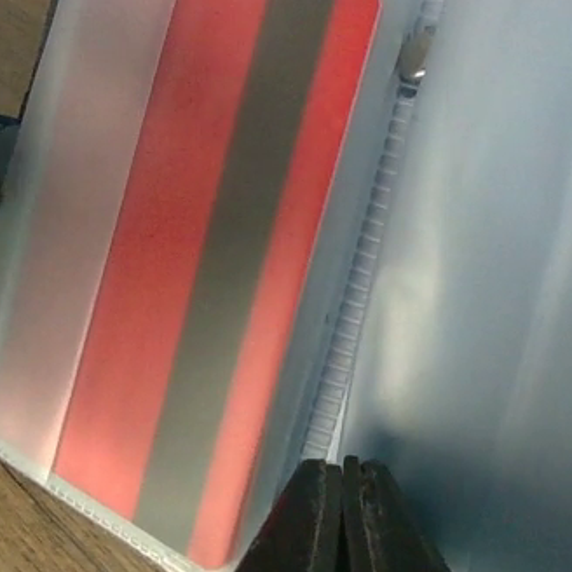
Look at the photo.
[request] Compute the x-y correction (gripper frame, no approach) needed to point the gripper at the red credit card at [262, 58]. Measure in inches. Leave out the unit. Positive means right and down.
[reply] -0.5, -2.2
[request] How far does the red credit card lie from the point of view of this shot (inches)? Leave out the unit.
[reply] 3.8
